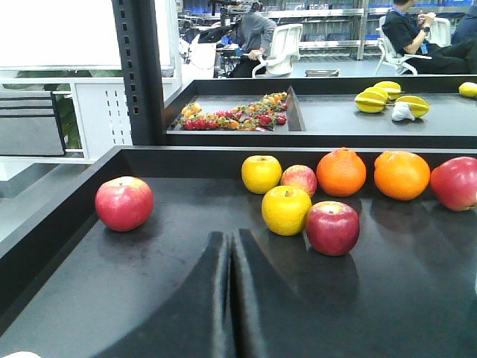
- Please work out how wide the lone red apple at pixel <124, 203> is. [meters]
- 0.096 m
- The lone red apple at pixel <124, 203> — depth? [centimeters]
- 60.5 cm
